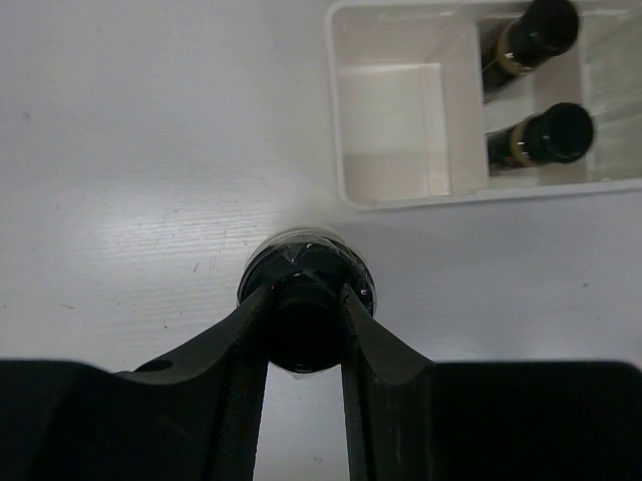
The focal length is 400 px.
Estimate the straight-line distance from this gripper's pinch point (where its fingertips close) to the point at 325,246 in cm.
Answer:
1.9

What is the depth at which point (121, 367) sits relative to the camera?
0.351 m

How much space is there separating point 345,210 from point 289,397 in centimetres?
18.0

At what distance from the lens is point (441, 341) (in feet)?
1.226

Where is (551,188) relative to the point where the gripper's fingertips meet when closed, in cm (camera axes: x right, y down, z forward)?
(17.1, -5.6, 13.0)

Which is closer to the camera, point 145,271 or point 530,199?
point 145,271

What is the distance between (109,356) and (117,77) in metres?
0.247

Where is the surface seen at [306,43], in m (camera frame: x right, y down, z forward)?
(-0.013, -0.181, 0.354)

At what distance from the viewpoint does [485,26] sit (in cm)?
29.9

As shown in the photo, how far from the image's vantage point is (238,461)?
83 millimetres

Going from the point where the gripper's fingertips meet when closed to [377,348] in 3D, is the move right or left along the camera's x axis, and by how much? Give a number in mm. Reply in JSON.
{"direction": "right", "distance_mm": 18}

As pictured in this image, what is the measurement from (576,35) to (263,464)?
0.424m

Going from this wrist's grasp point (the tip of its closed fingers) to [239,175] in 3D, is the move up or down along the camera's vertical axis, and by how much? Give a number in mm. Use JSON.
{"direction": "up", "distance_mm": 78}

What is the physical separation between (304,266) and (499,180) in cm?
28.4

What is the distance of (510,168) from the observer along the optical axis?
32.4 cm

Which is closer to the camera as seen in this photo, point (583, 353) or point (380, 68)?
point (380, 68)

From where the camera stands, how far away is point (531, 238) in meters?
0.377

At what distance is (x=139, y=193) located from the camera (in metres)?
0.347

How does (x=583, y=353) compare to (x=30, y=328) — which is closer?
(x=30, y=328)

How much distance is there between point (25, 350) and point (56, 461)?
40.0 centimetres

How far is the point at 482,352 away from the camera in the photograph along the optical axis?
37.7cm

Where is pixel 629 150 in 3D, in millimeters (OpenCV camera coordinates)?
(280, -85, 353)

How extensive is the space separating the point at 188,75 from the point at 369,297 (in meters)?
0.290

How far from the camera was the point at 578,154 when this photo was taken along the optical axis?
26.2 centimetres

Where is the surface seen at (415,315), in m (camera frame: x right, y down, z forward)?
(0.089, 0.067, 0.371)
